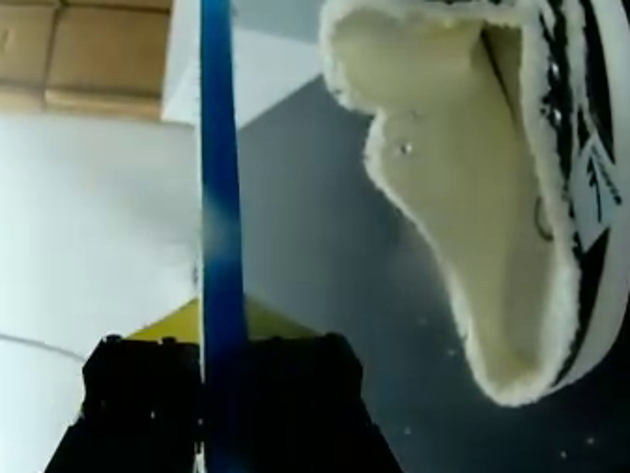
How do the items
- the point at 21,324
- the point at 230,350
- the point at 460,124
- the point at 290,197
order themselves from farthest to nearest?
the point at 21,324, the point at 290,197, the point at 460,124, the point at 230,350

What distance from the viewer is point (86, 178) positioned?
4.238 feet

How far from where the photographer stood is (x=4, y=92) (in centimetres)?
101.3

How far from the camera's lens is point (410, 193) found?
0.169 metres

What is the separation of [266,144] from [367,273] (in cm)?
30.0

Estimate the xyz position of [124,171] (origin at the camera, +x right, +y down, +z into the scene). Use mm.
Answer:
(-714, -234, 1353)

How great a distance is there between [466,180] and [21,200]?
1.534 meters

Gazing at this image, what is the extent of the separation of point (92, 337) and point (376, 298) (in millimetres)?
1395

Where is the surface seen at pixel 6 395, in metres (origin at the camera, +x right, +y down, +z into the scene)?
(-1.156, 0.727, 1.148)

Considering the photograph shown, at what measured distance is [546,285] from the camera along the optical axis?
0.177 meters

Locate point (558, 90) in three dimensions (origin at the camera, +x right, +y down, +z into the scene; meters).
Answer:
(0.086, -0.042, 0.110)

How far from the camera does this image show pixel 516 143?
7.48 inches

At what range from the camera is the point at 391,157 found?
0.165 meters

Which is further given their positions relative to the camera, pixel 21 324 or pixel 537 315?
pixel 21 324

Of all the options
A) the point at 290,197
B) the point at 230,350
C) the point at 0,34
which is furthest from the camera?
the point at 0,34

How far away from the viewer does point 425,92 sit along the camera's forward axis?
0.161 m

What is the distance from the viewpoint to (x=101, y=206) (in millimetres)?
1327

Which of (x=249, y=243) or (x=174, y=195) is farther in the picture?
(x=174, y=195)

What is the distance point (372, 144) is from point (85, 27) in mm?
1457

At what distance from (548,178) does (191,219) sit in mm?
1482

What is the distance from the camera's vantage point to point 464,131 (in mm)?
172

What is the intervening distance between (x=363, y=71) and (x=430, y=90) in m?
0.034
